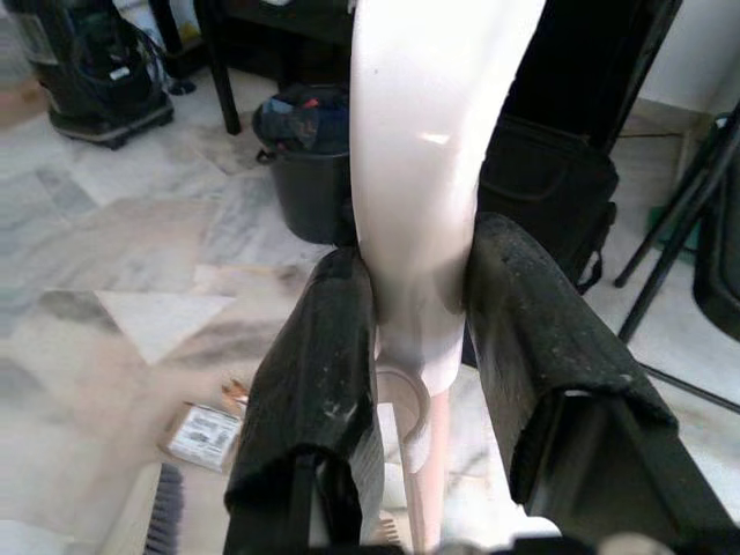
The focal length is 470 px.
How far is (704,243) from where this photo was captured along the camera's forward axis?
0.620 meters

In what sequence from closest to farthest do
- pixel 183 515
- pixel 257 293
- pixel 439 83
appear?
pixel 439 83 → pixel 183 515 → pixel 257 293

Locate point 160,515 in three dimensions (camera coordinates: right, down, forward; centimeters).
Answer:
(-32.5, 37.5, 71.8)

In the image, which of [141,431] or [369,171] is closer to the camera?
[369,171]

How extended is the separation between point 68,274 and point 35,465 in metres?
0.398

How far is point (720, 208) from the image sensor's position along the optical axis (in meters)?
0.638

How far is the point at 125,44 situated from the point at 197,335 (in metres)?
0.810

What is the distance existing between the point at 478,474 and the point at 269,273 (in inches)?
22.56

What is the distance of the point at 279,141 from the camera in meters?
0.906

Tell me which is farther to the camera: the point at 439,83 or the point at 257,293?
the point at 257,293

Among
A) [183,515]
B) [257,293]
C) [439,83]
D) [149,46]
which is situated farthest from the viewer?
[149,46]

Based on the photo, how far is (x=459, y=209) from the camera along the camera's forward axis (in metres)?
0.078

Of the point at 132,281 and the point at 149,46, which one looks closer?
the point at 132,281

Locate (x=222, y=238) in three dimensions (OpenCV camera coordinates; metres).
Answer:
(-0.346, -0.076, 1.089)

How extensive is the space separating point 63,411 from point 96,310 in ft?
0.686

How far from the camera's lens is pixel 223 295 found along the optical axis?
97.8cm

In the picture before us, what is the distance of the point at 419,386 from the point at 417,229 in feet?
0.116

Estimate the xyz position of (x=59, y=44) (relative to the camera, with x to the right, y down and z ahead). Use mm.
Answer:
(-760, -552, 1140)

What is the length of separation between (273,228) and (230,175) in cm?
24.8

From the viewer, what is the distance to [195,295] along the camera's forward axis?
977mm

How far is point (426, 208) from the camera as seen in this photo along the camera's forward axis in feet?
0.247

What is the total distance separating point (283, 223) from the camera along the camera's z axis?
3.691 feet

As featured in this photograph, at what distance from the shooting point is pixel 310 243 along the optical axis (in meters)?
1.085
